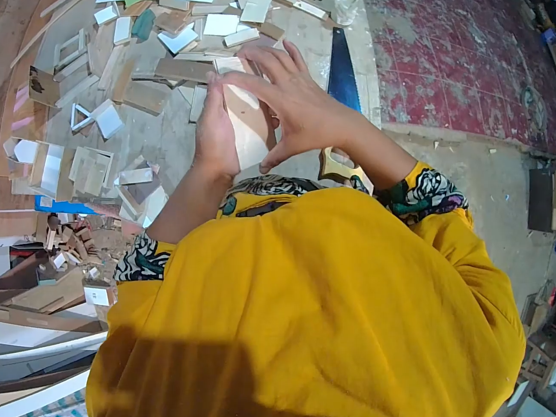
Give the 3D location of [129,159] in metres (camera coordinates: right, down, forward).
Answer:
(-0.360, -0.122, 0.563)

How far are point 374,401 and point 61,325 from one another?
1517 millimetres

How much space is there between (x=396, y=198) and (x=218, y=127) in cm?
23.9

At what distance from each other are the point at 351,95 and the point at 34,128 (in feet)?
3.066

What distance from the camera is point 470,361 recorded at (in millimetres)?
132

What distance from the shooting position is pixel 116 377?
6.08 inches

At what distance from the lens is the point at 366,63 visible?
22.76 inches

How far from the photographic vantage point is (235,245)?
0.257m

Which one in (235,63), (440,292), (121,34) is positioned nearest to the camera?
(440,292)

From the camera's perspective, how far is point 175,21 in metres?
0.528

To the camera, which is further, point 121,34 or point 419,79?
point 419,79

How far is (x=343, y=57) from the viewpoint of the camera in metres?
0.573

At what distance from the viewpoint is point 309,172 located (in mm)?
582

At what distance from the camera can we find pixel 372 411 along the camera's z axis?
122 mm

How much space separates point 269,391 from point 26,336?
1.475 meters

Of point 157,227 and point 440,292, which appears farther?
point 157,227

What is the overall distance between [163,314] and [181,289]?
2.9cm

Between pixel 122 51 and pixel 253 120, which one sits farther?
pixel 122 51

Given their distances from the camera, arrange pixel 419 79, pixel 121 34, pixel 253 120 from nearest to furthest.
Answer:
pixel 253 120 → pixel 121 34 → pixel 419 79

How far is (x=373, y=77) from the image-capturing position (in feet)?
1.913

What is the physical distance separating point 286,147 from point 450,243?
0.219 m

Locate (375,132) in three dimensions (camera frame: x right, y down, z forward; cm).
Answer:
(12.2, -9.2, 30.0)

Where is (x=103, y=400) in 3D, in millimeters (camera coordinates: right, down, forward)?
(-137, 161, 136)
